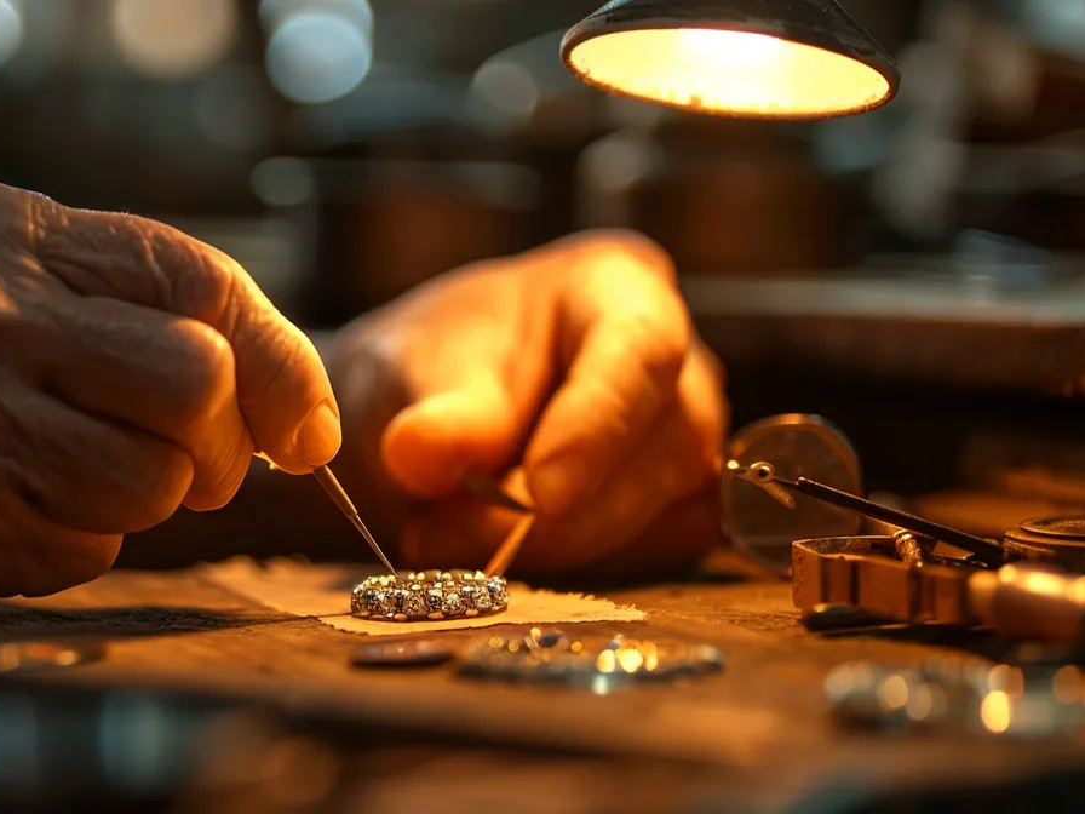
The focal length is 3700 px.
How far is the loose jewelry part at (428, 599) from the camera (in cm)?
63.3
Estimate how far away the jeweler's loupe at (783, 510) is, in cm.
67.8
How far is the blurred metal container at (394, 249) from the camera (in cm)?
131.9
